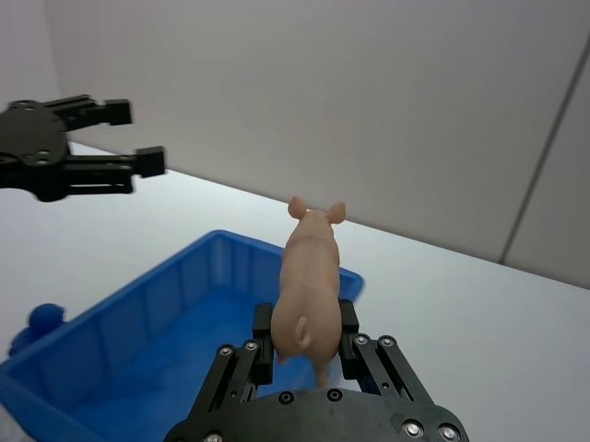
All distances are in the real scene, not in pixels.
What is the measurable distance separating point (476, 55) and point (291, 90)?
26.6 centimetres

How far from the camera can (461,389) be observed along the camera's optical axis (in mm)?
328

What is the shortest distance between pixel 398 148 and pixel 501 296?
244mm

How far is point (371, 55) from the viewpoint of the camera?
1.671 feet

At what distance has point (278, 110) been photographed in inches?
23.83

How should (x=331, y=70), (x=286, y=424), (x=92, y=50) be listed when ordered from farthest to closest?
(x=92, y=50)
(x=331, y=70)
(x=286, y=424)

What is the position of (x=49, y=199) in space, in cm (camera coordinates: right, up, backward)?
(-14.8, 1.3, -21.8)

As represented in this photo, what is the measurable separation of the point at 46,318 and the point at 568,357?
509 mm

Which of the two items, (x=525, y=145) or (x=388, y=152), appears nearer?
(x=525, y=145)

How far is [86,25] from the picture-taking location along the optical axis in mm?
724

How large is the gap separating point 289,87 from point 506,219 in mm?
380

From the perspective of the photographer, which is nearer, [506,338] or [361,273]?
[506,338]

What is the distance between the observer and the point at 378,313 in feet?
1.350

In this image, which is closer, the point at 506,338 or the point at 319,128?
the point at 506,338

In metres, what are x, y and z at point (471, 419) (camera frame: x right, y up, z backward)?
(0.149, -0.166, -0.302)

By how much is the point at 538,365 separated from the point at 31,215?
0.684 meters

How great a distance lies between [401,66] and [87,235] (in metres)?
0.497

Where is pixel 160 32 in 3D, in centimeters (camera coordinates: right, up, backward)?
(-23.9, 34.0, -64.7)

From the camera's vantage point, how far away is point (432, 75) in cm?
48.3

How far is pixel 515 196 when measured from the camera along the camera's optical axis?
1.610ft

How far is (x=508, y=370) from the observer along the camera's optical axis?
35.1 centimetres

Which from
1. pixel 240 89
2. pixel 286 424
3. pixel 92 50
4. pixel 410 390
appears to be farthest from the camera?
pixel 92 50

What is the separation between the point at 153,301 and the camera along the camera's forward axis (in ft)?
1.087
